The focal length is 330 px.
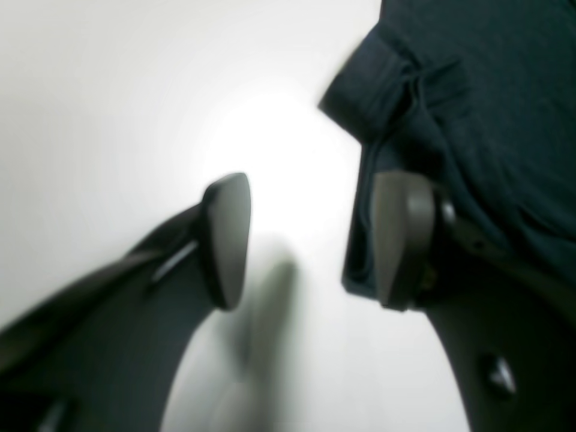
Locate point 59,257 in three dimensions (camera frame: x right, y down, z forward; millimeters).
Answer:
(-79, 15, 121)

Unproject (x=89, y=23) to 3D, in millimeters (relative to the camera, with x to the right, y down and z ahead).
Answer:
(-81, -80, 142)

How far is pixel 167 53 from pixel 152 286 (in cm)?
11.9

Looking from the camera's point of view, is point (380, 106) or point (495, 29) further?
point (495, 29)

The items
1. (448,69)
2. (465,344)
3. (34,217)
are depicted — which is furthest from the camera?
(448,69)

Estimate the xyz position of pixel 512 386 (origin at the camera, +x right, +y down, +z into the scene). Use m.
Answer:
(0.044, 0.033, 0.059)

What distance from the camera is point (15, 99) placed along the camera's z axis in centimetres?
12.7

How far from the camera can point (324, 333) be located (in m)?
0.147

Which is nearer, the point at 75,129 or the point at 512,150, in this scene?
the point at 75,129

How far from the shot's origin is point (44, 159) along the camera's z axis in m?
0.126

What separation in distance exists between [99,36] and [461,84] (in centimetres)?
18.0

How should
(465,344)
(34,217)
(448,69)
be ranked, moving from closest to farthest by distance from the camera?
1. (465,344)
2. (34,217)
3. (448,69)

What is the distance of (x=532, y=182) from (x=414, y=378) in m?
0.154

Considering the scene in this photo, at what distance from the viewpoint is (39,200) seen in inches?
4.83

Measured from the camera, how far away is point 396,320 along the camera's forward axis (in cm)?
16.0

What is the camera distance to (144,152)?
138 mm

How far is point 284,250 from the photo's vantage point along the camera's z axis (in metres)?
0.149

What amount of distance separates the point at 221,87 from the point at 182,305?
10.7cm

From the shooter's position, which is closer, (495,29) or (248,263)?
(248,263)

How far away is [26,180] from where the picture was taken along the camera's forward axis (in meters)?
0.123

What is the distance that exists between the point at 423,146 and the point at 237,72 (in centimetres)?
9.8

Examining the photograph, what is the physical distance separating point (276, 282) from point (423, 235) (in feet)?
0.266

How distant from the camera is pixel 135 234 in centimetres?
13.0
